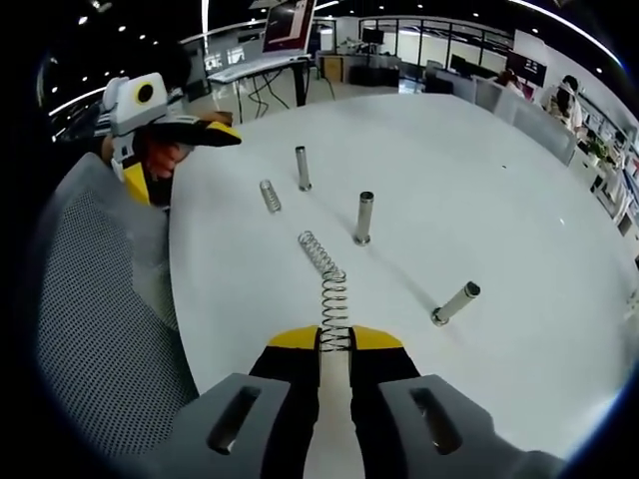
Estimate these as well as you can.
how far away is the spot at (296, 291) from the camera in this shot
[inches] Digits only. 7.1
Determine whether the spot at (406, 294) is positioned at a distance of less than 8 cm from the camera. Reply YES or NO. NO
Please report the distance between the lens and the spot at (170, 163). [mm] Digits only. 209
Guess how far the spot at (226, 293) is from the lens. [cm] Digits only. 17.9
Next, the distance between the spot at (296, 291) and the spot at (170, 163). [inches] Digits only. 9.1
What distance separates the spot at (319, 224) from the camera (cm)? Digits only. 22.9
